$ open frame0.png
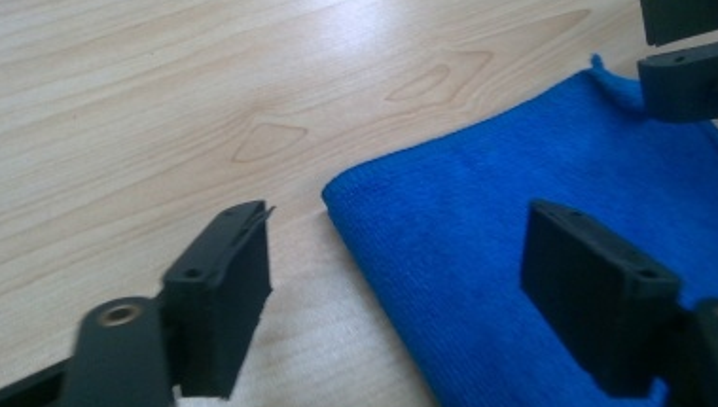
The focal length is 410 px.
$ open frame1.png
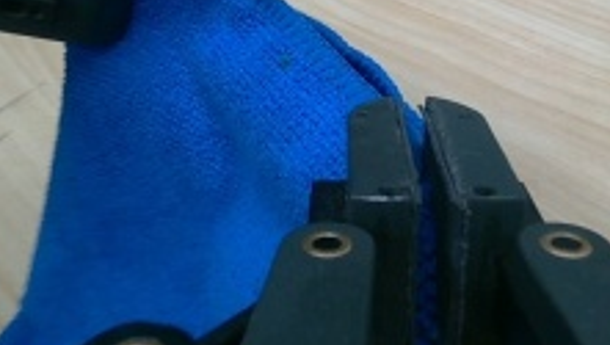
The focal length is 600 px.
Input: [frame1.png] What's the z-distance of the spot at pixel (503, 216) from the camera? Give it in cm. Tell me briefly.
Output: Close to 7 cm.
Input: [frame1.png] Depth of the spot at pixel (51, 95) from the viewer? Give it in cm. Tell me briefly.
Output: Estimated at 34 cm.
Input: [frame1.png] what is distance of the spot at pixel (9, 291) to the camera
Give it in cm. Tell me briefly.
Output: Approximately 27 cm.
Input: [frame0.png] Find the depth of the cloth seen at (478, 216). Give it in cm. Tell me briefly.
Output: 14 cm from the camera.
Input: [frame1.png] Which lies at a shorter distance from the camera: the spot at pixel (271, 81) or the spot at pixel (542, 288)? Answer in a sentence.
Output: The spot at pixel (542, 288) is closer.
